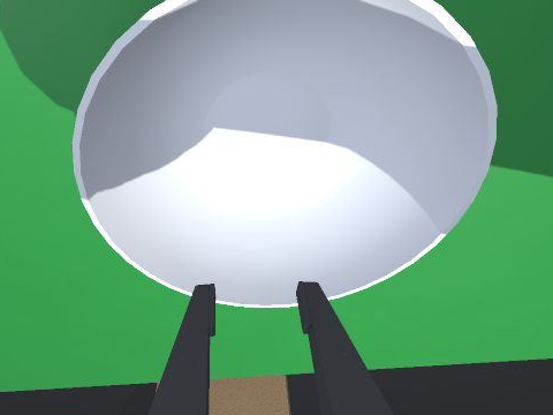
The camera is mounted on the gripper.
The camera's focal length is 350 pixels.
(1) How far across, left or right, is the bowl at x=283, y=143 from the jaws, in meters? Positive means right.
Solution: +0.026
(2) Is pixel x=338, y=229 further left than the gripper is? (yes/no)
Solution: no
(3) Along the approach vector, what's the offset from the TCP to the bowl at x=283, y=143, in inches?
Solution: 4.2
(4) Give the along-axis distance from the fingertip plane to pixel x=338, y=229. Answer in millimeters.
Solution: 76
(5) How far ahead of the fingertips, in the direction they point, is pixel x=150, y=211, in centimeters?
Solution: 7.6
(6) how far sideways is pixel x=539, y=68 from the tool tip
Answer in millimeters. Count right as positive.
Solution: +158
